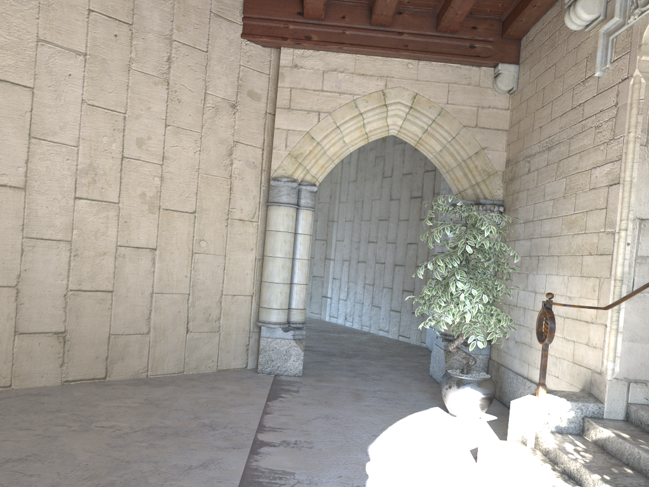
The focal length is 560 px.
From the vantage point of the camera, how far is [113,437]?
10.0 ft

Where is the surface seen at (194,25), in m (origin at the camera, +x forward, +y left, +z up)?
(4.59, 1.06, 1.99)

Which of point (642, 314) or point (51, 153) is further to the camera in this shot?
point (51, 153)

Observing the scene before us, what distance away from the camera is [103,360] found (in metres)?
4.27

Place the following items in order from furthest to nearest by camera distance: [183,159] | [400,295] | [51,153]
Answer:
1. [400,295]
2. [183,159]
3. [51,153]

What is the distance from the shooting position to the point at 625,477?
2502 millimetres

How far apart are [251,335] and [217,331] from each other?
38 cm

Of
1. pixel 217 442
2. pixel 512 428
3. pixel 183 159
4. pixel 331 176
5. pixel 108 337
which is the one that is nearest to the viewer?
pixel 217 442

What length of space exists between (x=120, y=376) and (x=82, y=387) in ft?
1.14

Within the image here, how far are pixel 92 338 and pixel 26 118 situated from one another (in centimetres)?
161

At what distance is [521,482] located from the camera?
8.47 feet

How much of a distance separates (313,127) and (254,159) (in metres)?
0.61

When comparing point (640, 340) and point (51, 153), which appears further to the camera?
point (51, 153)

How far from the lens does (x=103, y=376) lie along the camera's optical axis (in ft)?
14.0

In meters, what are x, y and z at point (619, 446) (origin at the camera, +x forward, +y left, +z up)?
(2.77, -1.45, -0.87)

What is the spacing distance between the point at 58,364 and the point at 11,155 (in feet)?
4.88

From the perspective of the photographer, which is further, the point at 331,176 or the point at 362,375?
the point at 331,176

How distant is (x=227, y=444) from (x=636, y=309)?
94.4 inches

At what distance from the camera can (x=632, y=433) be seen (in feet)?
9.47

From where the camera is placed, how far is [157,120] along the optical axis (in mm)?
4430

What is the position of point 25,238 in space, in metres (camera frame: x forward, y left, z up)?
(3.84, 2.05, 0.22)

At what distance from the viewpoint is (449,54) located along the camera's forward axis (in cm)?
496

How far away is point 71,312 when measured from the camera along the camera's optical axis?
4078 millimetres
